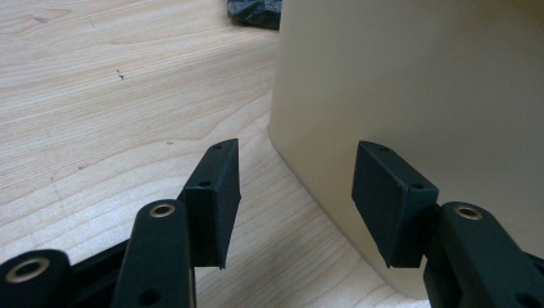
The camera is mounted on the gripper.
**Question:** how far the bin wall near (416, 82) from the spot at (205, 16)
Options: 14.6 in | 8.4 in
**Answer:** 8.4 in

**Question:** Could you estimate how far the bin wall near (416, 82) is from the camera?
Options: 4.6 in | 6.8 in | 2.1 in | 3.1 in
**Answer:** 3.1 in

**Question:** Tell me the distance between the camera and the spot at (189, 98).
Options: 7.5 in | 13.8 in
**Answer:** 7.5 in

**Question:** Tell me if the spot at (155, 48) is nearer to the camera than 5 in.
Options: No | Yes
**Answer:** No

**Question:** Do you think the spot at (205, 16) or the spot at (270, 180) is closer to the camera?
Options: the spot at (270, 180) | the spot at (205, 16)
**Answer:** the spot at (270, 180)

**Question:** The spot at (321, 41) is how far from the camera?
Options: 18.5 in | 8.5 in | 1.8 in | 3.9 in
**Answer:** 3.9 in

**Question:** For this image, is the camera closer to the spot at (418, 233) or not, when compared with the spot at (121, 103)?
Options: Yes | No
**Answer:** Yes

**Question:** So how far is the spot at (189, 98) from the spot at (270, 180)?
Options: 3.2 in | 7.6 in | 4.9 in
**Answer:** 3.2 in

